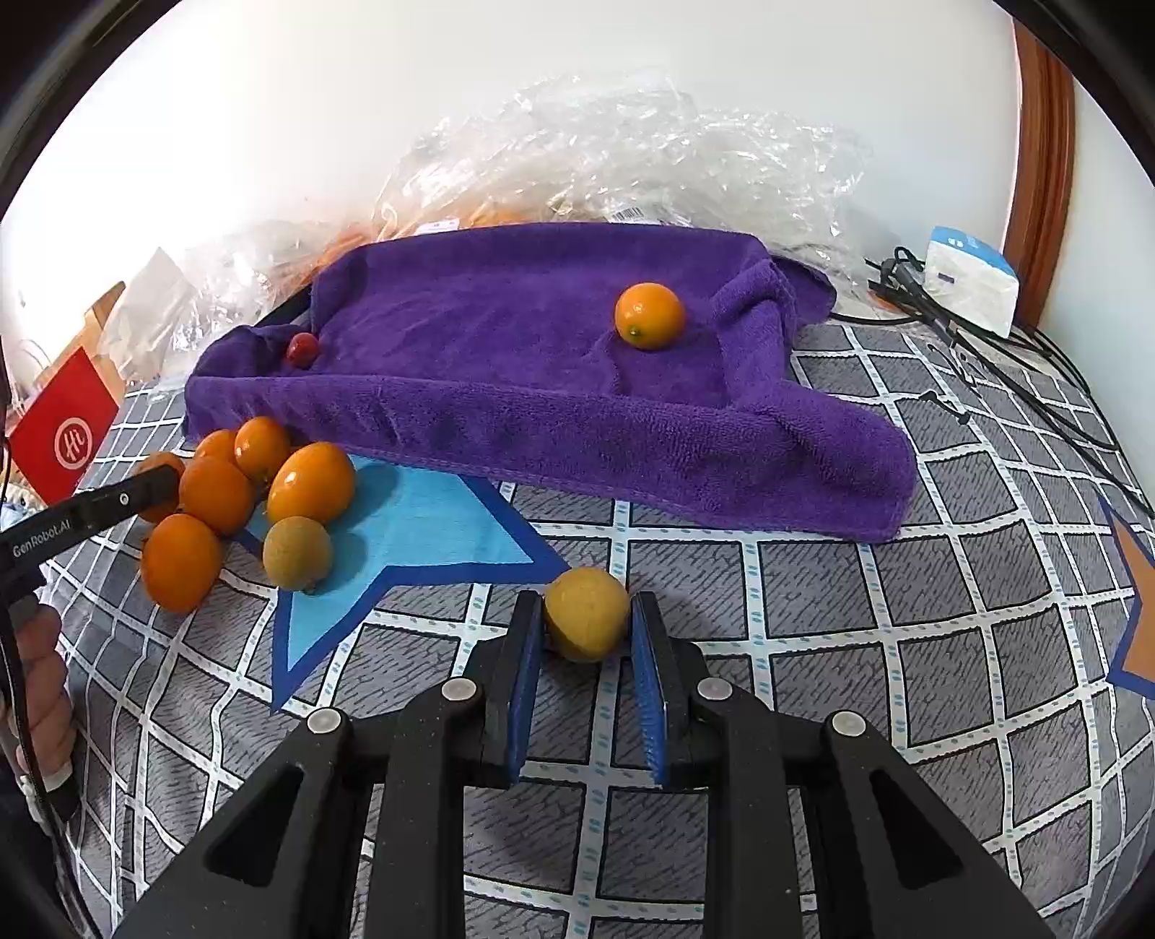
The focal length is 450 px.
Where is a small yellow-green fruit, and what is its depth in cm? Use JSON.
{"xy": [585, 612], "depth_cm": 10.7}
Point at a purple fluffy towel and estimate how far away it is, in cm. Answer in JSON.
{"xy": [505, 362], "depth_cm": 21.0}
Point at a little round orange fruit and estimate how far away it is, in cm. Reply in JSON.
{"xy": [650, 316], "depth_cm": 19.1}
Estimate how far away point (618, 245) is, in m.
0.27
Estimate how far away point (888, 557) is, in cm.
12.5
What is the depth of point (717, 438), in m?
0.13
